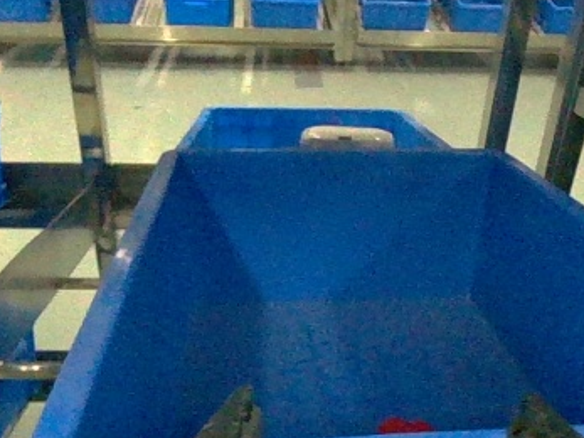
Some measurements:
the spot at (x=322, y=307) distance to camera	28.6 inches
Euclidean distance the spot at (x=207, y=132) to the spot at (x=322, y=307)	15.9 inches
which nearer the spot at (x=142, y=243) vs the spot at (x=207, y=132)	The spot at (x=142, y=243)
farthest of the spot at (x=4, y=186) and the spot at (x=327, y=133)	The spot at (x=4, y=186)
depth to the spot at (x=185, y=159)	26.8 inches
